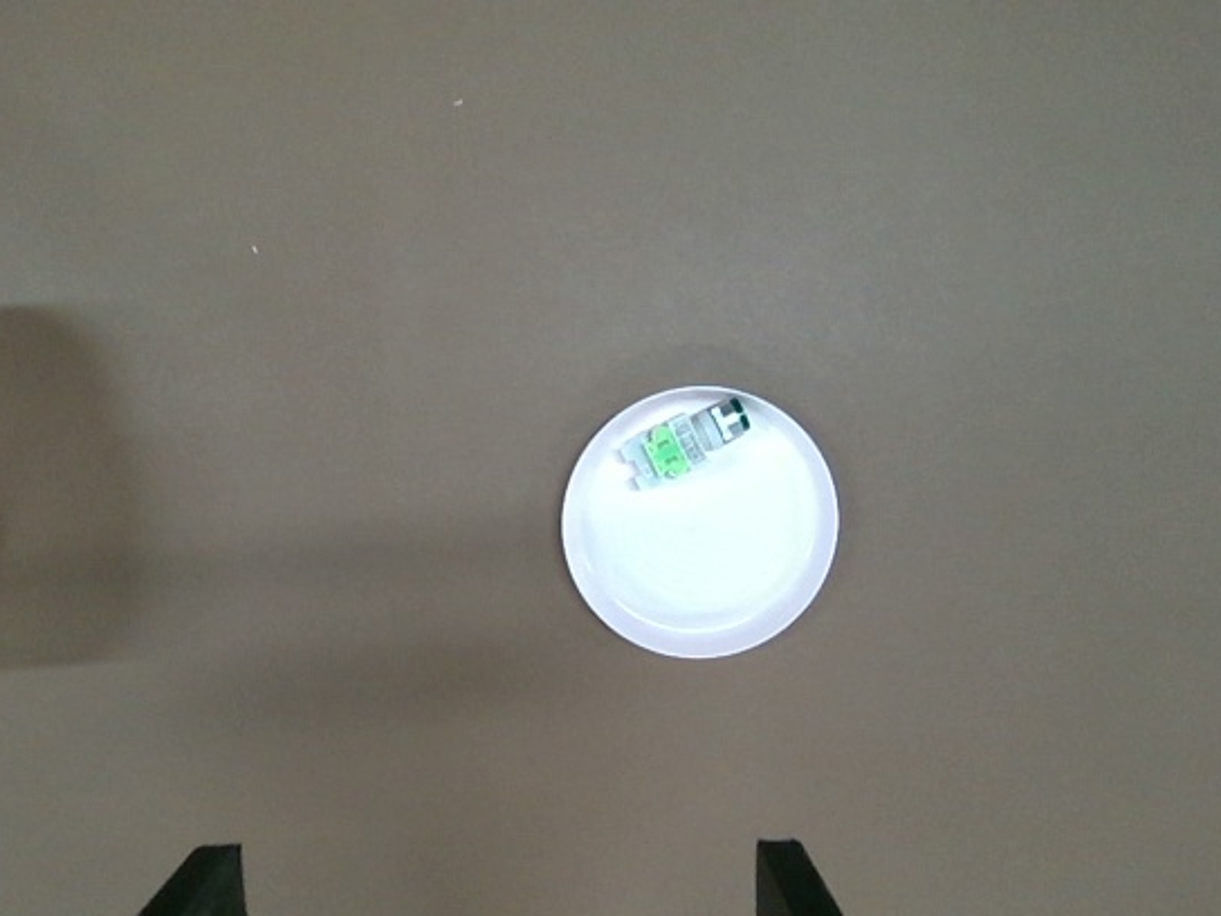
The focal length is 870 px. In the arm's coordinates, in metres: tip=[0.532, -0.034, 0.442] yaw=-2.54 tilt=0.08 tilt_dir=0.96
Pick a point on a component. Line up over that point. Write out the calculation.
Component: at (683, 447)
Where the gripper would land: (580, 538)
Error right in the image ≈ 0.068 m
Error up in the image ≈ 0.061 m
Image right, in the arm's axes = (cos(yaw), sin(yaw)) = (cos(-2.54), sin(-2.54)) = (-0.824, -0.566)
Image up, in the arm's axes = (-sin(yaw), cos(yaw)) = (0.566, -0.824)
Move = error right · image right + error up · image up = 0.068 · (-0.824, -0.566) + 0.061 · (0.566, -0.824) = (-0.022, -0.089) m
Target = tip + move = (0.532, -0.034) + (-0.022, -0.089) = (0.510, -0.123) m
Distance to move = √((-0.022)² + (-0.089)²) = 0.092 m
Already lined up (within 0.02 m)? 0.092 ≥ 0.02, so no
